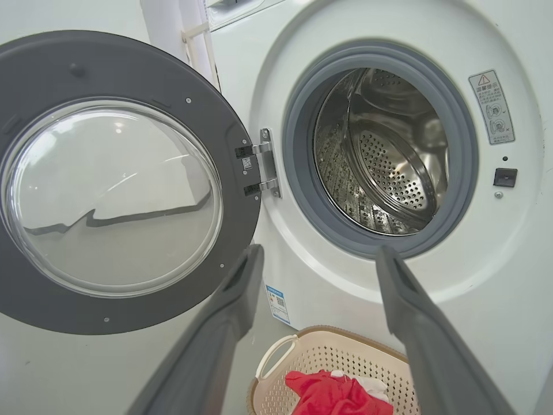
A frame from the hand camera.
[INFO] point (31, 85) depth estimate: 39.3 centimetres.
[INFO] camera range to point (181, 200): 49.6 centimetres.
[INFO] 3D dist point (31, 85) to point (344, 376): 63.0 centimetres.
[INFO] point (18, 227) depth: 40.8 centimetres.
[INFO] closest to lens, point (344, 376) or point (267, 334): Point (344, 376).
